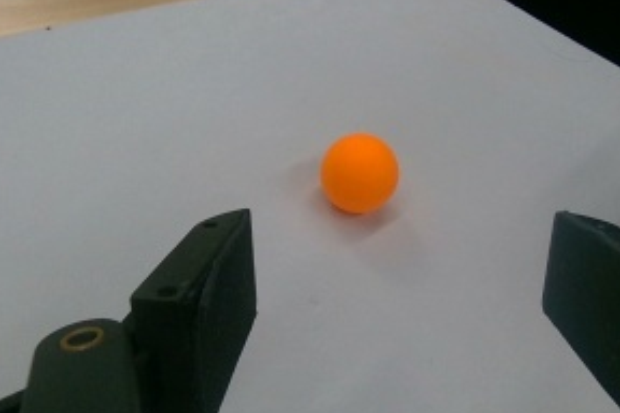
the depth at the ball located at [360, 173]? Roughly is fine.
Around 23 centimeters.
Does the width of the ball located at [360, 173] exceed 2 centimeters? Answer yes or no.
yes
